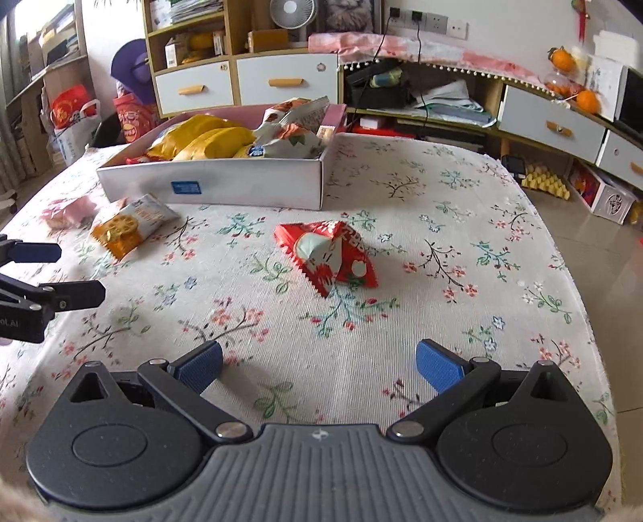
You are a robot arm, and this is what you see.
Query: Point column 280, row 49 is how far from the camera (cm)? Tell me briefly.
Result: 82.2 centimeters, roughly.
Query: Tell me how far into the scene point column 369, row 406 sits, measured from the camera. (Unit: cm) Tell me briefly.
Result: I'd say 13.0 centimeters.
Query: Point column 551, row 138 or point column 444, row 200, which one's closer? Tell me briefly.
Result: Point column 444, row 200 is closer.
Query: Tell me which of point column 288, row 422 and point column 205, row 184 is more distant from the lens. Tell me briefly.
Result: That would be point column 205, row 184.
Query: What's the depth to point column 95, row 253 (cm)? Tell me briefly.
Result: That's 22.2 centimeters.
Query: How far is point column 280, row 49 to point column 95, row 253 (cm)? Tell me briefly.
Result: Roughly 97.2 centimeters.
